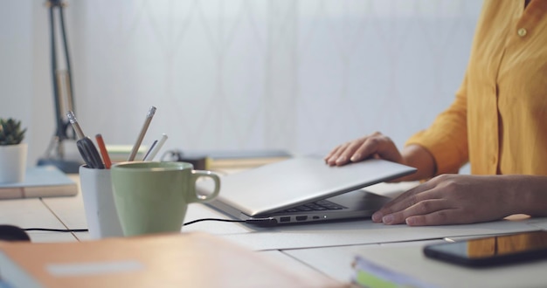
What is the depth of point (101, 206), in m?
1.409
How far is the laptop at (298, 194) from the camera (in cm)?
165.1
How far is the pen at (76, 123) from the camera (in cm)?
145.9
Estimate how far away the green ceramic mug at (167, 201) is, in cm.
133.5
